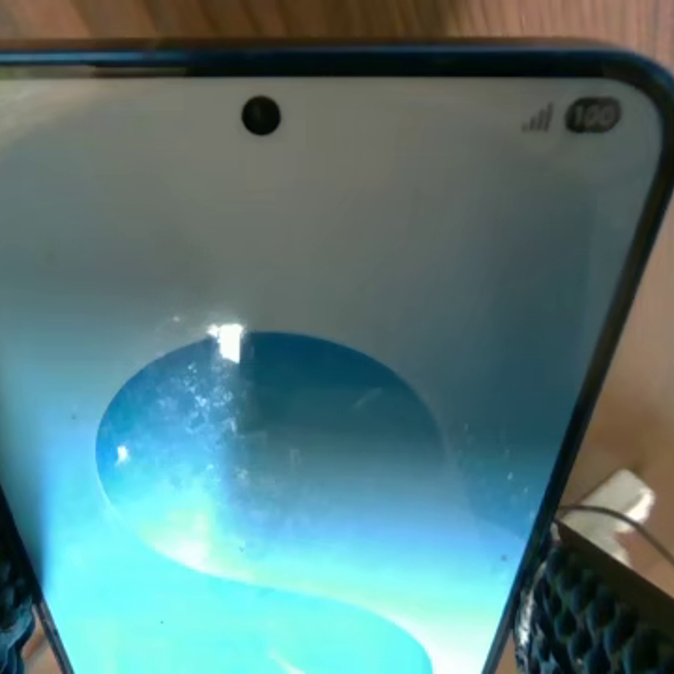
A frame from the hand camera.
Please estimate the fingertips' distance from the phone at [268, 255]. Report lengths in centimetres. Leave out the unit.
5.3
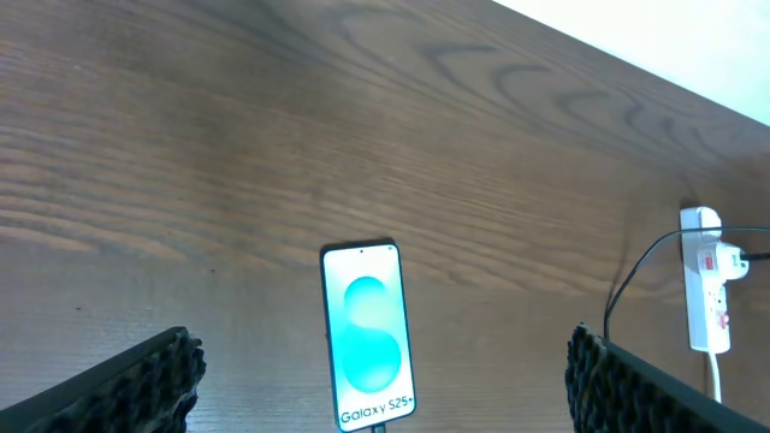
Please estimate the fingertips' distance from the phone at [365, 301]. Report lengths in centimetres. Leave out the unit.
26.0
